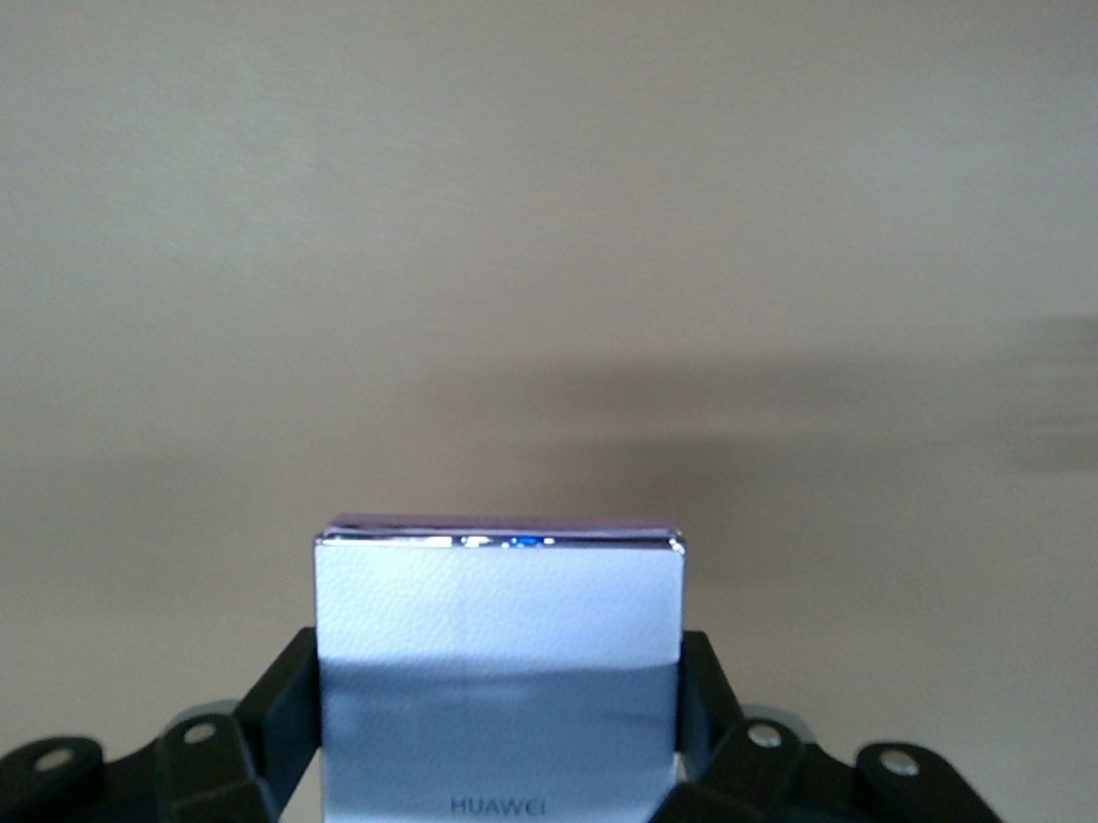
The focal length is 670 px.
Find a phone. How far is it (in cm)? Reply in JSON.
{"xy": [501, 652], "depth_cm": 13.6}
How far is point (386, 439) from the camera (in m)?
0.397
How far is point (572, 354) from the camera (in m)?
0.394
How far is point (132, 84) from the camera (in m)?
0.345
